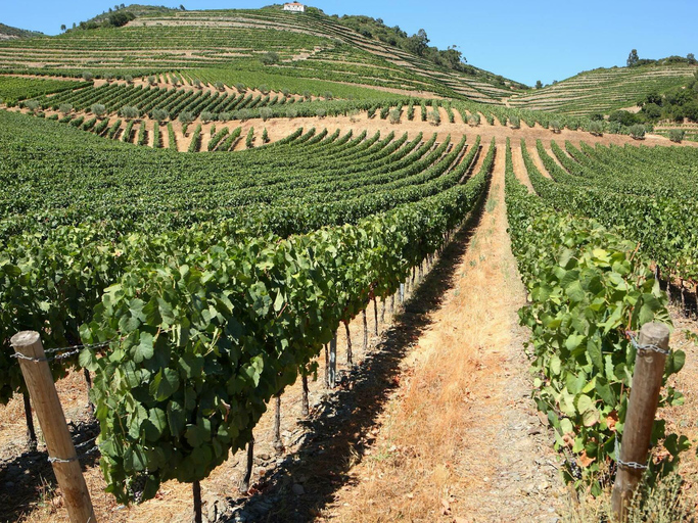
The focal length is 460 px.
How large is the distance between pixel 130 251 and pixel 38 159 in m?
37.7

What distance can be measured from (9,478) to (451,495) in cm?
504

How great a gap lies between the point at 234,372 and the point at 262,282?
3.75ft

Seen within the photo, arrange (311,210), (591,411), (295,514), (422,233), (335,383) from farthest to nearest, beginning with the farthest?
(311,210) > (422,233) > (335,383) > (295,514) > (591,411)

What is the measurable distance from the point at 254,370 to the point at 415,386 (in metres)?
3.56

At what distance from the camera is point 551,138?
6217 cm

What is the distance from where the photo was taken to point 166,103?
73.8 m

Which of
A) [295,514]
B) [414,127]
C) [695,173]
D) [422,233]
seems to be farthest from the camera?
[414,127]

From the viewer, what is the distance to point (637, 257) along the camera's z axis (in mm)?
5223

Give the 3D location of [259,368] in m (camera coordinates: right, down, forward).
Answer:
(-0.85, 1.01, 4.36)

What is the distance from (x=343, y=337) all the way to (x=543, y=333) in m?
6.14

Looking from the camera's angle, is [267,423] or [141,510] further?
[267,423]

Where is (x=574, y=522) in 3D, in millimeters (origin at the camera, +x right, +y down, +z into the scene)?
(1783, 2060, 3582)

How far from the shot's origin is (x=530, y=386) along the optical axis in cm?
707

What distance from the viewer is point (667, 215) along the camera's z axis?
37.9ft

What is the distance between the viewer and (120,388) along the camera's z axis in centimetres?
355

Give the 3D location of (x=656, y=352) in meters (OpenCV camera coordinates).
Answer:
(1.92, 0.57, 2.82)

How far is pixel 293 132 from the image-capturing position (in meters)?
64.1

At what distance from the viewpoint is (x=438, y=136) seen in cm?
6222

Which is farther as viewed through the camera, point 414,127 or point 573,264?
point 414,127

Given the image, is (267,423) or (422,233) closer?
(267,423)

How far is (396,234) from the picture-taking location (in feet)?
34.9

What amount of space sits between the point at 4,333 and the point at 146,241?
4468 millimetres
